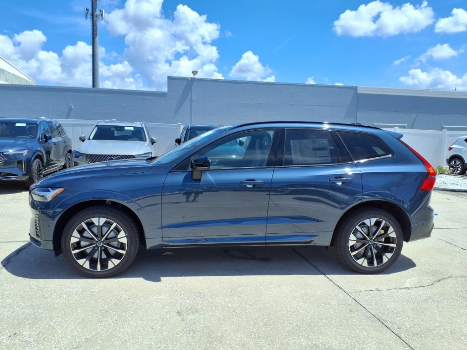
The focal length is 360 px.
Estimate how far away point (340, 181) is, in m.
3.860
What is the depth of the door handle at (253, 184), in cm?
379.5
